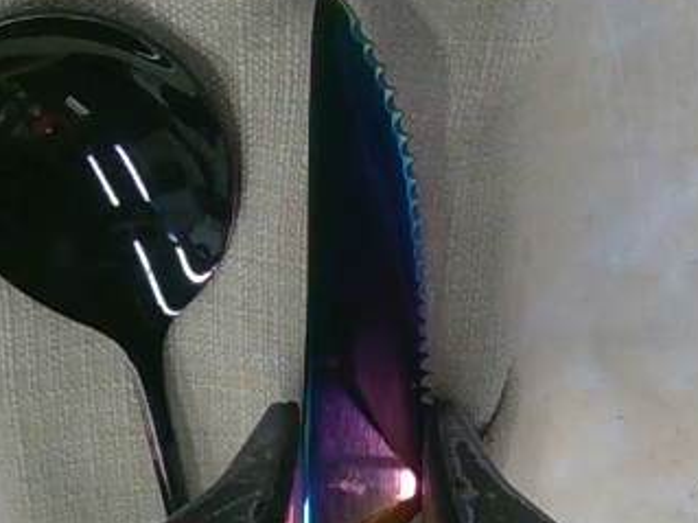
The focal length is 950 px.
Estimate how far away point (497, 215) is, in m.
0.143
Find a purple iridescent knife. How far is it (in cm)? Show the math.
Position in the image: (366, 318)
Endpoints: (310, 295), (424, 298)
Span in pixels = sqrt((424 - 310)**2 + (298 - 295)**2) = 114 px
Real span ~ 1.6 cm
Depth = focal length * real span / span in pixels = 950 * 1.6 / 114 = 13.3 cm
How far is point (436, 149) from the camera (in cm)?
13.6
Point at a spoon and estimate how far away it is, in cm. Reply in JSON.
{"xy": [77, 141], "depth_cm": 12.9}
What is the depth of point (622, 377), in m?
0.155
